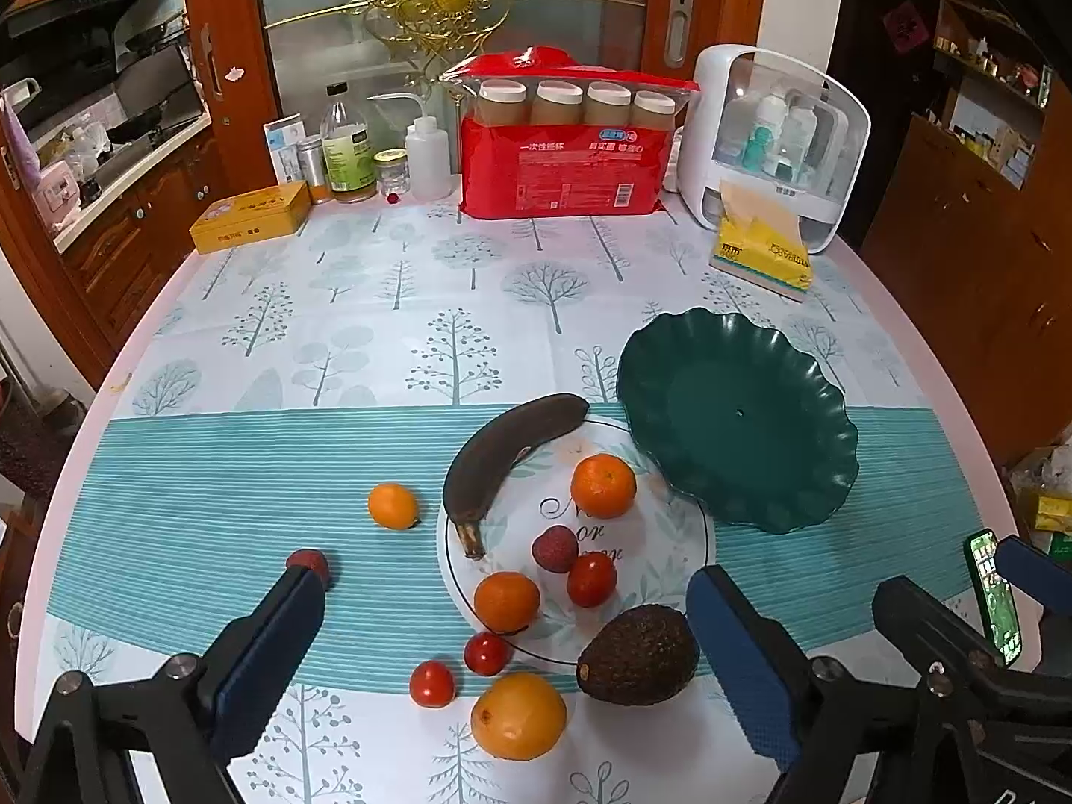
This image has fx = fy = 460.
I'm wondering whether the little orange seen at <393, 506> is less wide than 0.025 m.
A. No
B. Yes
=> A.
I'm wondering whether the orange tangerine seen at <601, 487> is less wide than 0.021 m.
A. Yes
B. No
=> B.
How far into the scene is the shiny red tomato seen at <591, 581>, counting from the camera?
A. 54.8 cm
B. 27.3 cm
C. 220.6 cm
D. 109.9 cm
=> B.
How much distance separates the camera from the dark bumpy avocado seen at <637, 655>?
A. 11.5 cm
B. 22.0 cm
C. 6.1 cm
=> B.
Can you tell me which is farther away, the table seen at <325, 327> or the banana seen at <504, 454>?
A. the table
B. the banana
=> A.
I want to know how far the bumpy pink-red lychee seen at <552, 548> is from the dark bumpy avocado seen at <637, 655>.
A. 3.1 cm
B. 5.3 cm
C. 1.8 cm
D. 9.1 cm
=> D.
